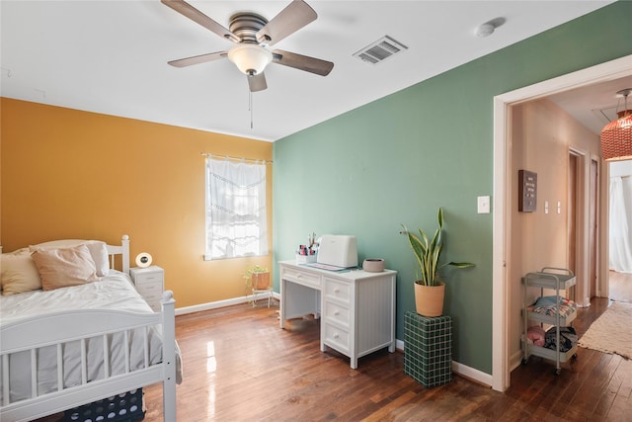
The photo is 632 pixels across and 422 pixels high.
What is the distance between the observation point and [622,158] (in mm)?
3008

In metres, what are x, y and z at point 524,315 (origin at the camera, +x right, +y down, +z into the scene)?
(1.74, 0.87, 2.54)

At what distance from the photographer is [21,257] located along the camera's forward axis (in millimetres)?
2566

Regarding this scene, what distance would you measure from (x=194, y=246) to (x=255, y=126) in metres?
1.78

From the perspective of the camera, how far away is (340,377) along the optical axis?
238 centimetres

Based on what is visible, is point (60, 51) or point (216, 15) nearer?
point (216, 15)

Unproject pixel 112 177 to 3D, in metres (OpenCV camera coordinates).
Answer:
(-2.32, -0.38, 3.46)

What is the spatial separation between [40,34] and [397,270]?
3.21 m

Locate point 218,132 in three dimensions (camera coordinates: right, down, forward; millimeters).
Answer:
(-1346, -1079, 4211)

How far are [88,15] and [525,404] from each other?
3.64m

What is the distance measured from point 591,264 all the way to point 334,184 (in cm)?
381

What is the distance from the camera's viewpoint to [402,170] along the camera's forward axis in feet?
9.42

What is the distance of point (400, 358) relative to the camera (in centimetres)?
270

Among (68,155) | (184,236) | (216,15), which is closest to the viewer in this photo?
(216,15)

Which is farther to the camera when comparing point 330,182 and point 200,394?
point 330,182

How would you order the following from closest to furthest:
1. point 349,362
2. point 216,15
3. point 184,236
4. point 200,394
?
point 216,15, point 200,394, point 349,362, point 184,236

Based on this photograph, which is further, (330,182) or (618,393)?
(330,182)

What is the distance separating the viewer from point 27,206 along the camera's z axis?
3027 millimetres

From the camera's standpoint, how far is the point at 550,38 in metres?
1.94

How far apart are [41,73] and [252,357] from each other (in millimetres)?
2965

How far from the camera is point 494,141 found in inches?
86.6

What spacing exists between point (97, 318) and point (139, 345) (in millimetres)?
278

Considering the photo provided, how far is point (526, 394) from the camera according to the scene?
2113 millimetres
